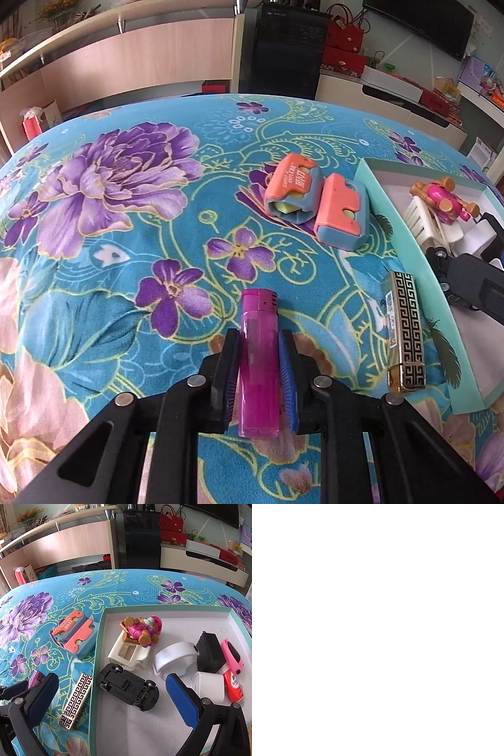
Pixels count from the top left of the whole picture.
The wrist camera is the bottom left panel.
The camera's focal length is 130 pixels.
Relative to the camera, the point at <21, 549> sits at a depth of 0.96 m.
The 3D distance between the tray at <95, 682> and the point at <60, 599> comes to 0.25 m.
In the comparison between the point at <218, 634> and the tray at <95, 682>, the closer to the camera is the tray at <95, 682>.
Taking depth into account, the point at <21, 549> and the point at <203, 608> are 1.91 m apart.
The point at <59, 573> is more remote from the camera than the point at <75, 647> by 1.30 m.
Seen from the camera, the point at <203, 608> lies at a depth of 0.22 m.
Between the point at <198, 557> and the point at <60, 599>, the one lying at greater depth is the point at <198, 557>.
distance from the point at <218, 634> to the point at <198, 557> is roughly 1.28 m
